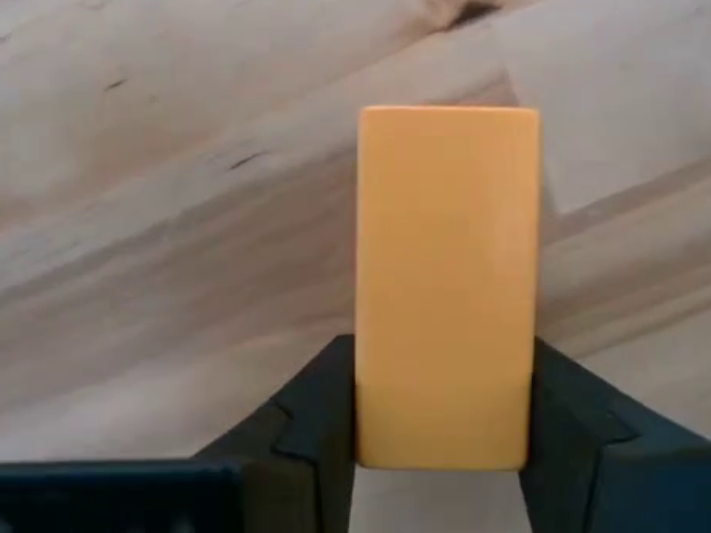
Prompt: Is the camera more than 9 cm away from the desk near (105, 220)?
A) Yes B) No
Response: A

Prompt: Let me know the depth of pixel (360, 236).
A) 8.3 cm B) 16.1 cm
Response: A

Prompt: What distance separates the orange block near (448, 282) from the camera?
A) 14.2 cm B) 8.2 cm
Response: B

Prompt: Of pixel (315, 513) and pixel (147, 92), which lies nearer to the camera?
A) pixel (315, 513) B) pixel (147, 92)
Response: A

